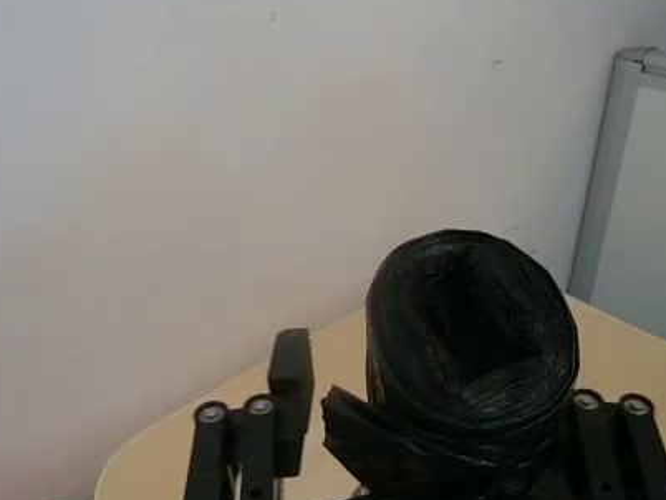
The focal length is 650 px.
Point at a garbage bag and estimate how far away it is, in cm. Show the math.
Location: (474, 345)
Edges: (412, 494), (512, 245)
Span in the image = sqrt((512 - 412)**2 + (494 - 245)**2) = 268 px
Real span ~ 5.6 cm
Distance = focal length * real span / span in the image = 650 * 5.6 / 268 = 13.6 cm
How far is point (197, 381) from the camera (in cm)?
50.3
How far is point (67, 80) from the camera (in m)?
0.345
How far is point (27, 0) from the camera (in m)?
0.317
